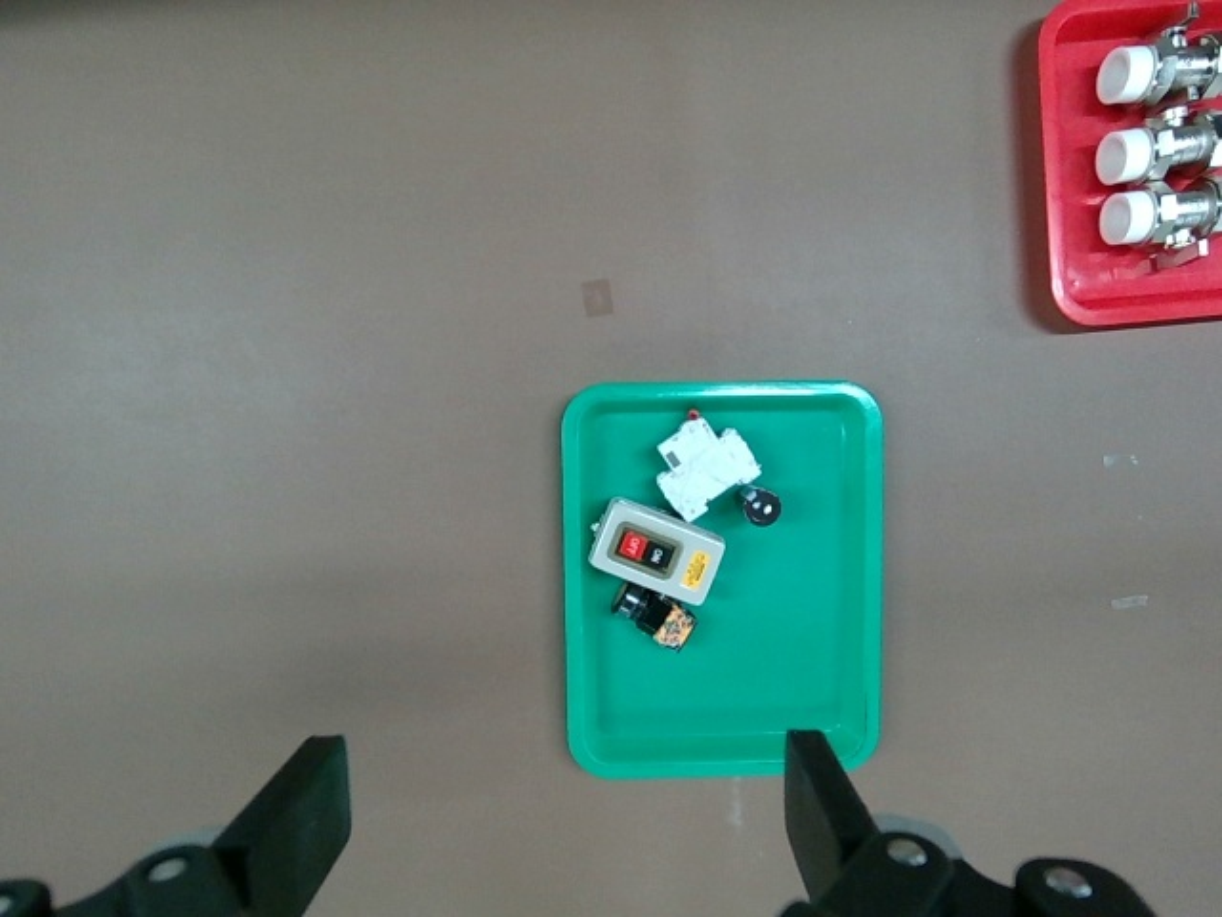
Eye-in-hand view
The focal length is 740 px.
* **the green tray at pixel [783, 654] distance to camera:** 64 cm
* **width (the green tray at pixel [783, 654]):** 26 cm
